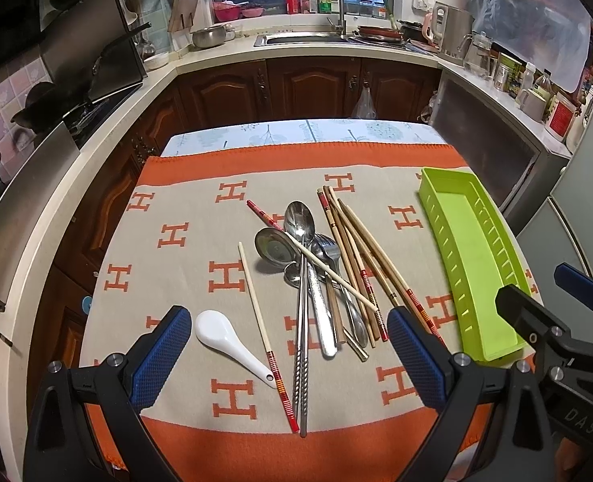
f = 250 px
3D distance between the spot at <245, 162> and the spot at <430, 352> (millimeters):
425
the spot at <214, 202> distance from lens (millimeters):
373
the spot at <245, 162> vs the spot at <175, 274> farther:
spot at <245, 162>
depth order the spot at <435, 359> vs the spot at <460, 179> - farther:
spot at <460, 179>
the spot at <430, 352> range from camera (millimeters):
73
